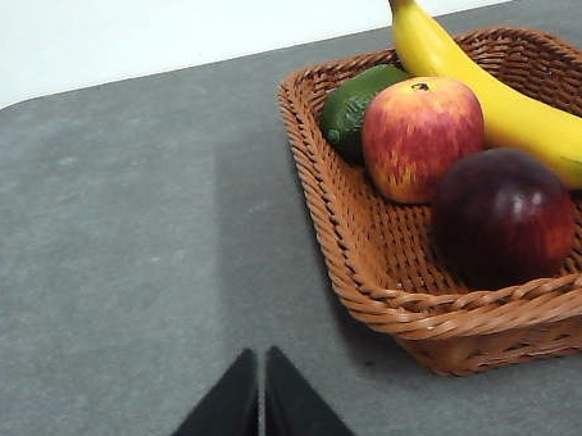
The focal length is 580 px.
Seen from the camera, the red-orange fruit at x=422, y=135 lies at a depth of 319 millimeters.
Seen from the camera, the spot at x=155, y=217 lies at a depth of 413 millimeters.
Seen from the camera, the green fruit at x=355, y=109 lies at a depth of 381 millimeters.
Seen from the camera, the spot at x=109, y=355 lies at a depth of 299 millimeters.
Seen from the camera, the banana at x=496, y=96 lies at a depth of 368 millimeters.
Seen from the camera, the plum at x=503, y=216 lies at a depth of 252 millimeters.
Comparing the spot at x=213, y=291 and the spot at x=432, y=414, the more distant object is the spot at x=213, y=291.
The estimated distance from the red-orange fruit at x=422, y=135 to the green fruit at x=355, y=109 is 73 millimeters.
